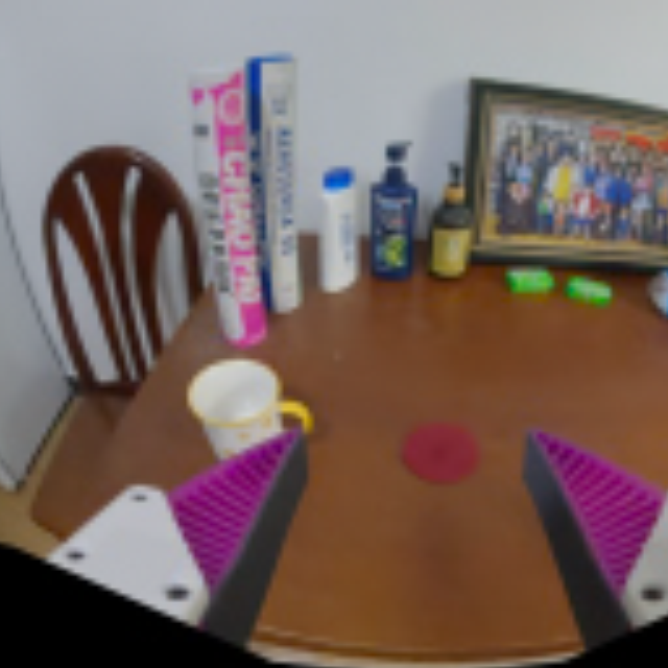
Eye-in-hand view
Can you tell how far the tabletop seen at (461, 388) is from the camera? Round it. About 59 centimeters from the camera.
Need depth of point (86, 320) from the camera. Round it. It's roughly 125 centimeters from the lens.
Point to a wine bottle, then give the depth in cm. I can't tell, because I don't see any wine bottle.
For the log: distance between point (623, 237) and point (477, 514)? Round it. Somewhere around 65 centimeters.
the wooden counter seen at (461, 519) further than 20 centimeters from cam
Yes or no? yes
